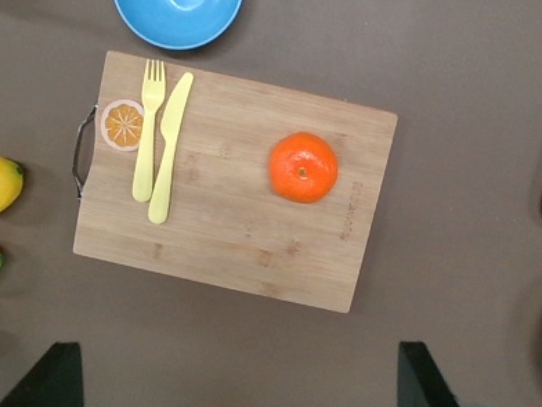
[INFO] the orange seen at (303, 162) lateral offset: 3.8 centimeters to the right
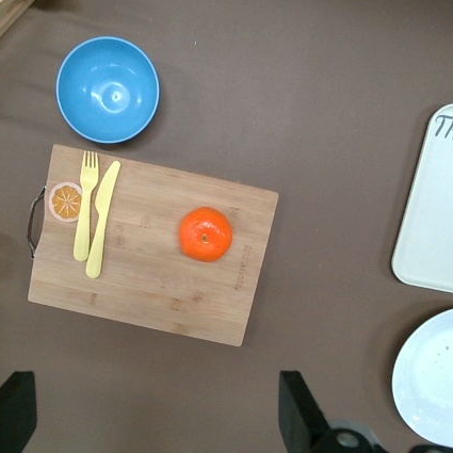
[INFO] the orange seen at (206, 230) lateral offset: 3.8 centimeters to the right
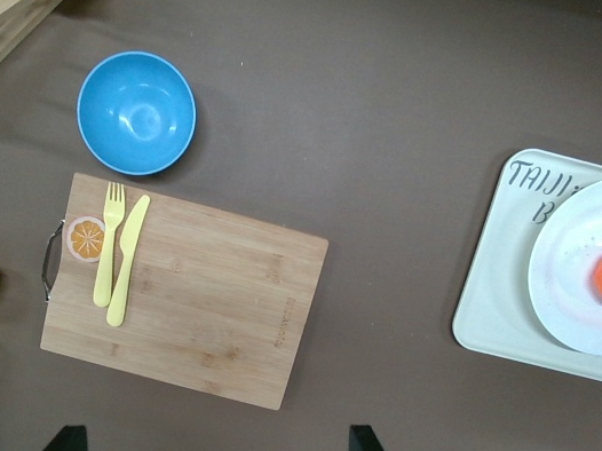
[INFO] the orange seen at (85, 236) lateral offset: 19.4 centimeters to the left
